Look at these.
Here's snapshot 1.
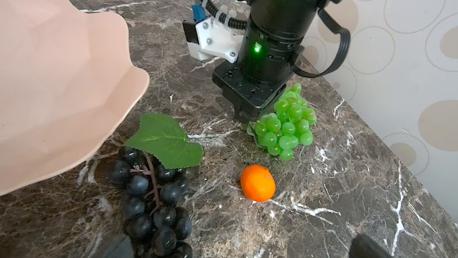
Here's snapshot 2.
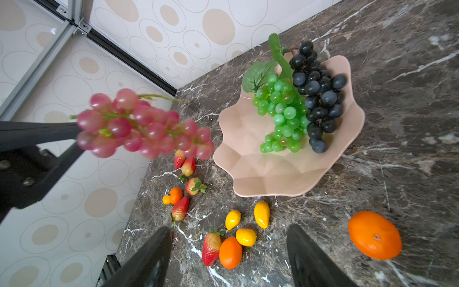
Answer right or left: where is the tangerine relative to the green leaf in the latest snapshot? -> right
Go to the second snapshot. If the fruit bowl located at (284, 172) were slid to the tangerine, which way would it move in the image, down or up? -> down
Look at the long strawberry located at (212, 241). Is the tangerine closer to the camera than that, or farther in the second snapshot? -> closer
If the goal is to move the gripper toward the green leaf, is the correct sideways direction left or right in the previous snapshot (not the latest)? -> left
